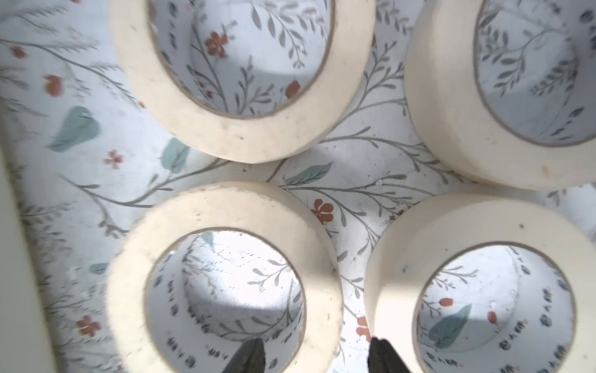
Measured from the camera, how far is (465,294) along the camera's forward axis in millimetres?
157

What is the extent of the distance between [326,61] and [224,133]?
5.4cm

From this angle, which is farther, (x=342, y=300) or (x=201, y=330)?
(x=201, y=330)

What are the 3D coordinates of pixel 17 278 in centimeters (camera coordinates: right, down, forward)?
(-15.4, 4.8, 15.8)

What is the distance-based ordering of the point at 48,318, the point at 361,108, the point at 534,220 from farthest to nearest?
the point at 48,318 → the point at 361,108 → the point at 534,220

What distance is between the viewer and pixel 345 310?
164mm

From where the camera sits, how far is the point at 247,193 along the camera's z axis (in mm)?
126

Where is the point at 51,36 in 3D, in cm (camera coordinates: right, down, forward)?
(-13.8, -7.8, 16.6)

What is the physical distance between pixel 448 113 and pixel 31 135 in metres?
0.230

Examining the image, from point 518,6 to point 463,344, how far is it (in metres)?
0.189

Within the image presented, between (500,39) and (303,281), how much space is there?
164 mm

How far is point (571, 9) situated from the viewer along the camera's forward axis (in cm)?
13.5

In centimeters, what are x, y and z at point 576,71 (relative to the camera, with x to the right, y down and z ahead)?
(15.8, -6.1, 14.2)

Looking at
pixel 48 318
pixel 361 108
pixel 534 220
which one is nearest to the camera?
pixel 534 220

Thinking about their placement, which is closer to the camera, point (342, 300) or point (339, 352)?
point (342, 300)

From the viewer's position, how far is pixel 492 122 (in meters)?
0.115

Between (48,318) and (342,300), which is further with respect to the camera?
(48,318)

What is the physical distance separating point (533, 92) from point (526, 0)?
0.152 ft

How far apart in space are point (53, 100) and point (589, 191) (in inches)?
12.58

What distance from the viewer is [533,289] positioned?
142 mm

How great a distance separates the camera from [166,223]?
0.427ft

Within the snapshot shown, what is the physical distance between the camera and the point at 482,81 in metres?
0.147

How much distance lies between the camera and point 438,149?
0.140 m
